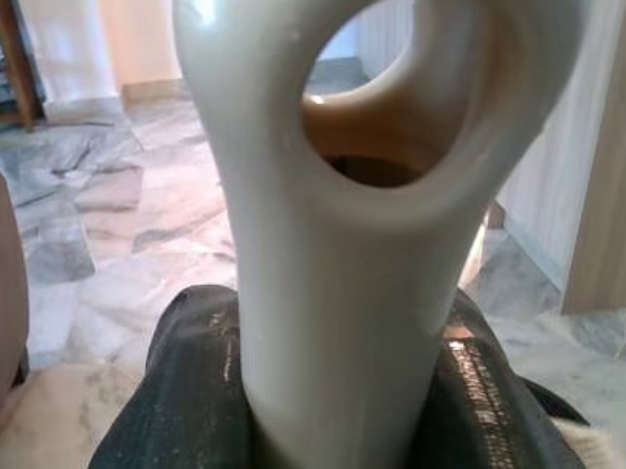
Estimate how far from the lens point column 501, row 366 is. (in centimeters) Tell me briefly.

About 8 centimetres from the camera.

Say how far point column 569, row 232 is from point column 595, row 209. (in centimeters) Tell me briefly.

Just about 8 centimetres.

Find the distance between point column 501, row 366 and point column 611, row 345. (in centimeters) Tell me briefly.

approx 134 centimetres

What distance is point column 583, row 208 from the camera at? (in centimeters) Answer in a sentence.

Point column 583, row 208 sits about 124 centimetres away.

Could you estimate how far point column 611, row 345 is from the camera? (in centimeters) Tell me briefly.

Somewhere near 127 centimetres.

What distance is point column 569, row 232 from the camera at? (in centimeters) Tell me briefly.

130 centimetres, roughly.

